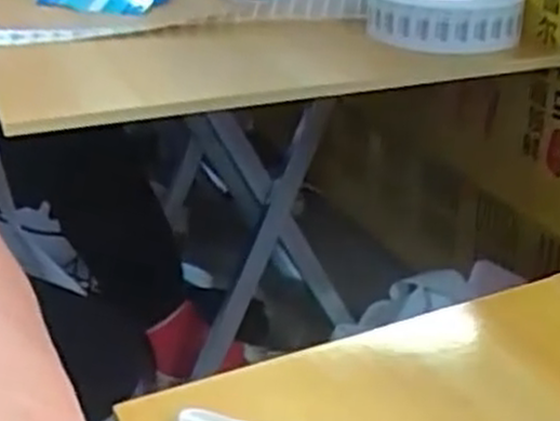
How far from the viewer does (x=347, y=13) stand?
105.6cm

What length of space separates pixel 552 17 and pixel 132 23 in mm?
493

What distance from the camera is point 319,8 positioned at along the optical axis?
1.059 m

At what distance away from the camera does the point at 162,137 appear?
1606 millimetres

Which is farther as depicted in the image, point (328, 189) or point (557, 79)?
point (328, 189)

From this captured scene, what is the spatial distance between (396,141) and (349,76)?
1.918 ft

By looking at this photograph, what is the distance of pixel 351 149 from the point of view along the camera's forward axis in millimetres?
1538

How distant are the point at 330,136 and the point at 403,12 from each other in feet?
2.170

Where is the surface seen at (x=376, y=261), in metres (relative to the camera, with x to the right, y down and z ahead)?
(0.193, 0.101, 1.657)

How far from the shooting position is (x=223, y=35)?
1.017 m

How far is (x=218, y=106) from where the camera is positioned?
2.572 ft

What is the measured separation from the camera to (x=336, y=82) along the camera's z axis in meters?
0.817

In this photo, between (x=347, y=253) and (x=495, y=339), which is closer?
(x=495, y=339)

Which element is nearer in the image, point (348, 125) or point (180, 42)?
point (180, 42)

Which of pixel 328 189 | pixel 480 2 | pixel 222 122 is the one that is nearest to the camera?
pixel 480 2

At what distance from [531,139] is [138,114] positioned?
1.663 ft

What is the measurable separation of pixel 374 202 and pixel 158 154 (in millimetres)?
434

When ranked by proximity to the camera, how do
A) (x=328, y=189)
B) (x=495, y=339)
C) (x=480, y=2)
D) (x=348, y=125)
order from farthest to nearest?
1. (x=328, y=189)
2. (x=348, y=125)
3. (x=480, y=2)
4. (x=495, y=339)

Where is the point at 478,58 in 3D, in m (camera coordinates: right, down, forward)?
(0.218, -0.166, 0.916)

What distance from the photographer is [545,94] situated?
3.307 ft

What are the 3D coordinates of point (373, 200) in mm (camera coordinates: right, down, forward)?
(175, -18, 1561)

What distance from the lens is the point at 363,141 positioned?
1489mm

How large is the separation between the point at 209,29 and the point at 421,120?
1.316 feet
